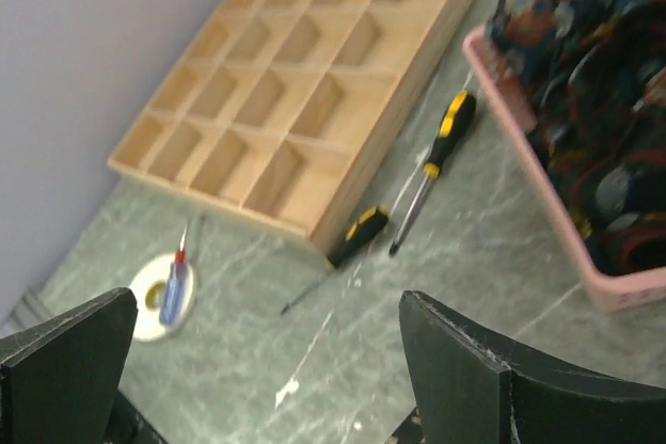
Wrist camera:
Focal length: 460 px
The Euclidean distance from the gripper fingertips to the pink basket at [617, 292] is 265 millimeters.
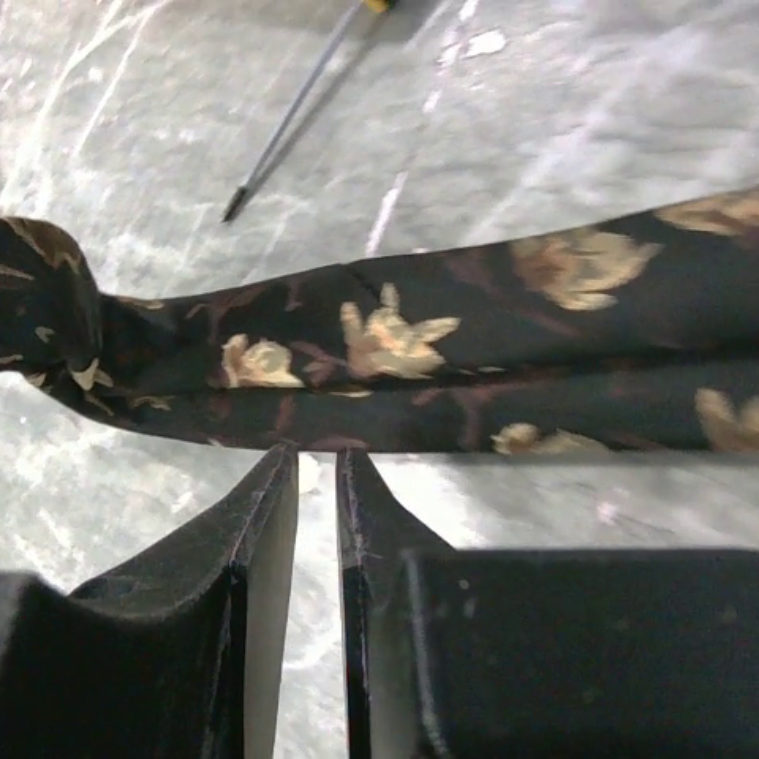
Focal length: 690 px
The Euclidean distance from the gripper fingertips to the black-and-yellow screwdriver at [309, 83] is 117 millimeters.
